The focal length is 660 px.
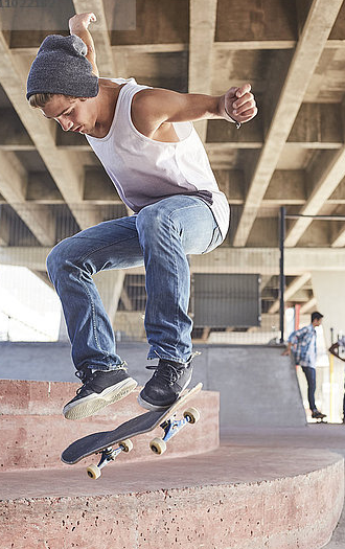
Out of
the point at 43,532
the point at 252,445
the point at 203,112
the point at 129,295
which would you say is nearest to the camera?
the point at 43,532

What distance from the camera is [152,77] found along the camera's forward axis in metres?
12.6

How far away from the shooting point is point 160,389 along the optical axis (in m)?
2.72

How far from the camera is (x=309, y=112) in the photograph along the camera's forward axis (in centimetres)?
1415

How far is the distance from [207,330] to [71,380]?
21.7 meters

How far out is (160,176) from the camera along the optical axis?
286 cm

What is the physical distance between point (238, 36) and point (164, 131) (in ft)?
24.1

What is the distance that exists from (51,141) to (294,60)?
5.73 meters

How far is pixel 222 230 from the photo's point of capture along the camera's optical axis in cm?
312

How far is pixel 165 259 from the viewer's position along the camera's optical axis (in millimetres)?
2765

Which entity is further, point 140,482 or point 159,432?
point 159,432

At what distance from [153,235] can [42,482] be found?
1096 millimetres

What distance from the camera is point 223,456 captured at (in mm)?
4526

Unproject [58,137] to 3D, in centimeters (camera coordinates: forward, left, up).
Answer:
(1415, 247, 295)

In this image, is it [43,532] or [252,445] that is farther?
[252,445]

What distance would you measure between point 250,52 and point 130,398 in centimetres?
933

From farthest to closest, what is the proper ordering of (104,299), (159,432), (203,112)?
(104,299), (159,432), (203,112)

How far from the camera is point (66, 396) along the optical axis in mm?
3561

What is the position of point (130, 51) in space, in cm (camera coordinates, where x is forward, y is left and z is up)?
(999, 65, 340)

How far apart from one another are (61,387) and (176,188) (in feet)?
4.34

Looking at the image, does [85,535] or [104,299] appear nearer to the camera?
[85,535]

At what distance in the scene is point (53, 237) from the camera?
18.2 meters

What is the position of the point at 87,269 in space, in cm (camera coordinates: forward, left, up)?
(302, 39, 2)
